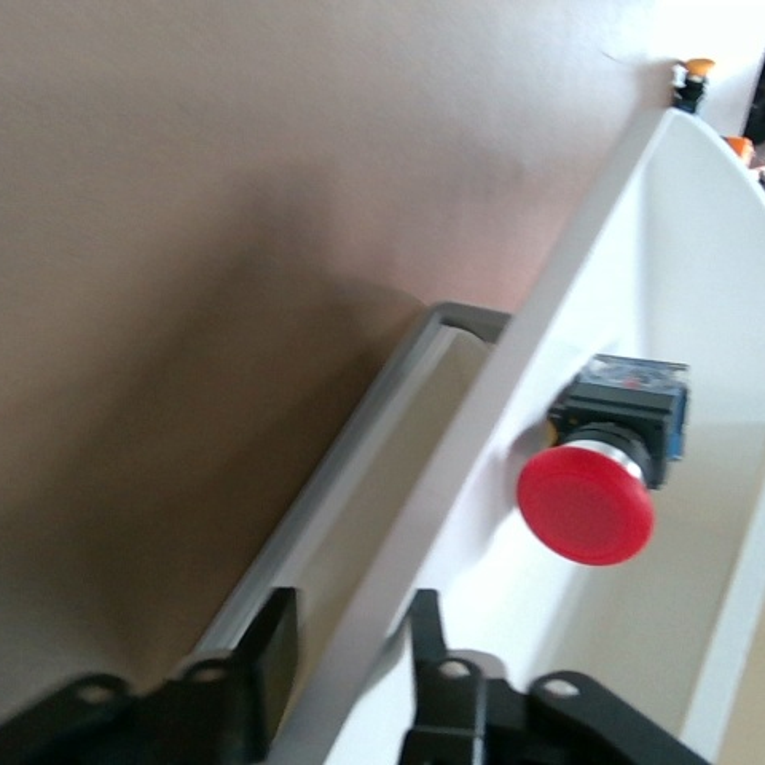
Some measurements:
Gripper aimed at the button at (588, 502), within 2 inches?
no
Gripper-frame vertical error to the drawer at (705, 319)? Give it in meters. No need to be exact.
0.08 meters up
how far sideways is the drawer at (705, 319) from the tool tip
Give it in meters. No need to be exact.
0.15 meters to the right
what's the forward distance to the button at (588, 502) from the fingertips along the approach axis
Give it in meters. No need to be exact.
0.01 meters
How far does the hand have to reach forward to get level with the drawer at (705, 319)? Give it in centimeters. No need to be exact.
11 centimeters
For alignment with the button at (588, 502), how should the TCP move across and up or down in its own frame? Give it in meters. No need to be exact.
0.07 meters to the right; 0.03 meters up
